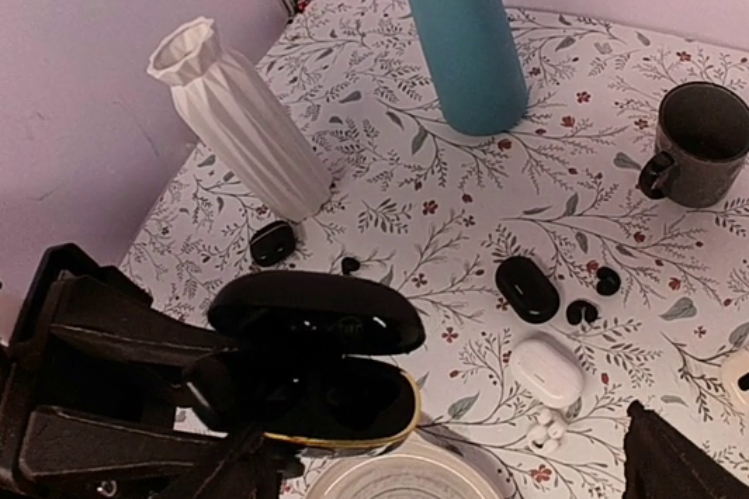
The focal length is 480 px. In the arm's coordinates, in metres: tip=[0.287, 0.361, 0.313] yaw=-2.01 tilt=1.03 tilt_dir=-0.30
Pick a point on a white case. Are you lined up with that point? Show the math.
White case: at (545, 373)
Going straight down, the gripper lands at: (536, 461)
Gap right in the image: about 0.014 m
Gap up in the image: about 0.069 m
Image right, in the arm's axes = (cos(yaw), sin(yaw)) = (cos(-2.01), sin(-2.01)) = (-0.425, -0.905)
Image up, in the arm's axes = (-sin(yaw), cos(yaw)) = (0.905, -0.425)
Move = gap right * image right + gap up * image up = 0.014 * (-0.425, -0.905) + 0.069 * (0.905, -0.425) = (0.056, -0.042) m
New position = tip + move = (0.287, 0.361) + (0.056, -0.042) = (0.343, 0.319) m
Distance to move = sqrt(0.056^2 + (-0.042)^2) = 0.070 m
Lined up (within 0.02 m)? 0.070 >= 0.02, so no
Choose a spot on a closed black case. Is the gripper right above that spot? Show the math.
Closed black case: at (527, 288)
Going straight down, the gripper lands at: (536, 461)
Gap right in the image: about 0.005 m
Gap up in the image: about 0.144 m
Image right, in the arm's axes = (cos(yaw), sin(yaw)) = (cos(-2.01), sin(-2.01)) = (-0.425, -0.905)
Image up, in the arm's axes = (-sin(yaw), cos(yaw)) = (0.905, -0.425)
Move = gap right * image right + gap up * image up = 0.005 * (-0.425, -0.905) + 0.144 * (0.905, -0.425) = (0.128, -0.066) m
New position = tip + move = (0.287, 0.361) + (0.128, -0.066) = (0.415, 0.295) m
Distance to move = sqrt(0.128^2 + (-0.066)^2) = 0.144 m
Lined up (within 0.02 m)? 0.144 >= 0.02, so no
